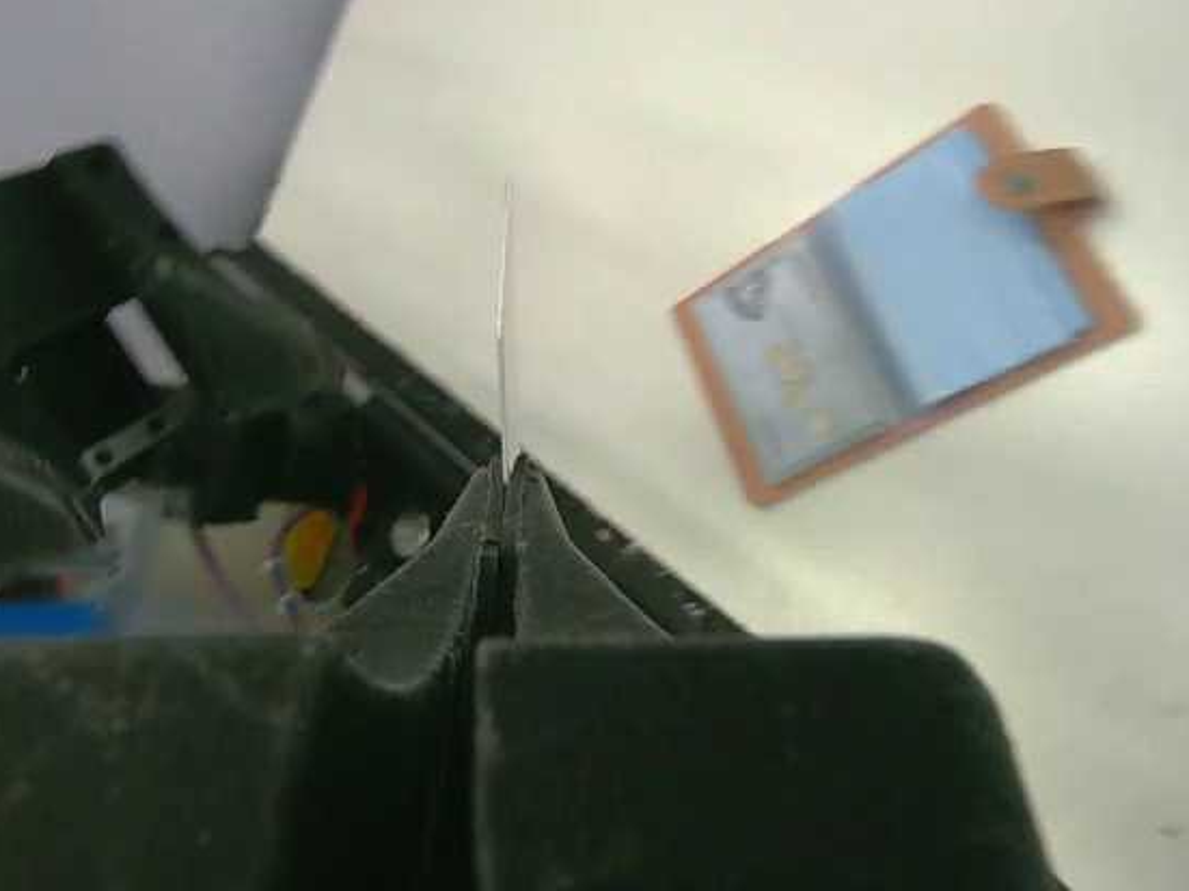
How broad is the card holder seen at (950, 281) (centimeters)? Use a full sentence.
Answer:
The real width of the card holder seen at (950, 281) is roughly 10.1 centimeters.
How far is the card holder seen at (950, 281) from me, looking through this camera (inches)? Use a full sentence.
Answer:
In camera coordinates, the card holder seen at (950, 281) has a depth of 12.4 inches.
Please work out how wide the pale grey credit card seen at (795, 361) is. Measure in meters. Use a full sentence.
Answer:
A grasp on the pale grey credit card seen at (795, 361) requires a jaw opening of about 0.062 meters.
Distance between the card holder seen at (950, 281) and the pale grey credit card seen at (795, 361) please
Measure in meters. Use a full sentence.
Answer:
A string stretched from the card holder seen at (950, 281) to the pale grey credit card seen at (795, 361) would measure 0.067 meters.
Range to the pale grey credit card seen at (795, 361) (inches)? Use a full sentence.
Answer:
From the lens, the pale grey credit card seen at (795, 361) is about 13.9 inches away.
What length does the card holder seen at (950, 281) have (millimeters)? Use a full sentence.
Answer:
Tip to tip, the card holder seen at (950, 281) measures about 165 millimeters.
